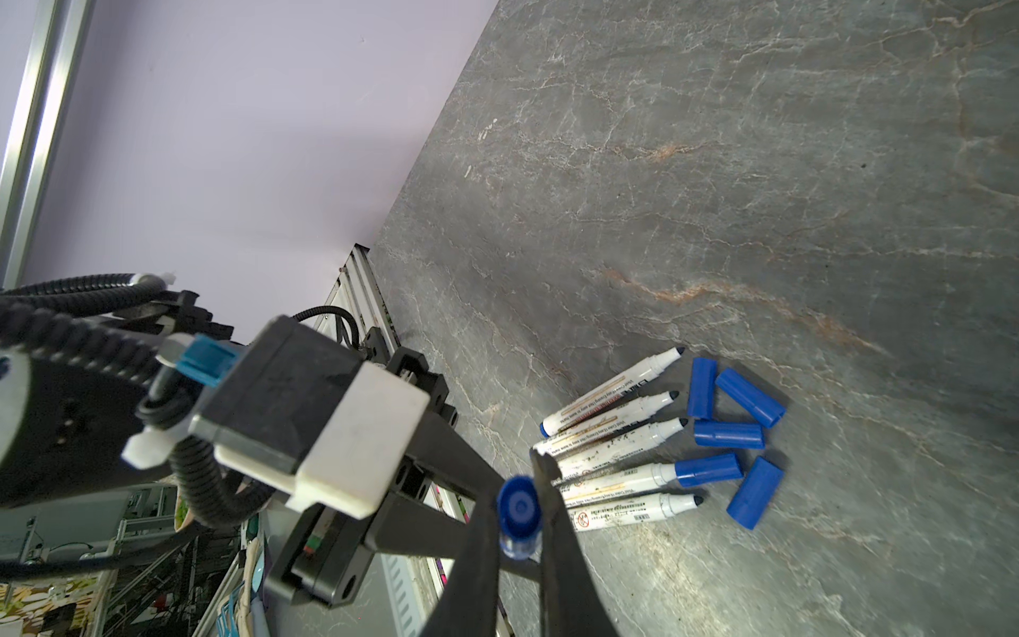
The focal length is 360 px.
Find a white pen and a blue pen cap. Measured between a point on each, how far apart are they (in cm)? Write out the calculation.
White pen: pixel (653, 366), depth ≈ 24.0 cm
Blue pen cap: pixel (706, 368), depth ≈ 21.9 cm
Gap across the image ≈ 2.4 cm
Depth gap = 24.0 - 21.9 = 2.1 cm
Distance = sqrt(gap across the image^2 + depth gap^2) = sqrt(2.4^2 + 2.1^2) = 3.2 cm
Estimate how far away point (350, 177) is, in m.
0.607
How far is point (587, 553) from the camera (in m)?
0.251
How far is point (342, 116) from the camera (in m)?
0.553
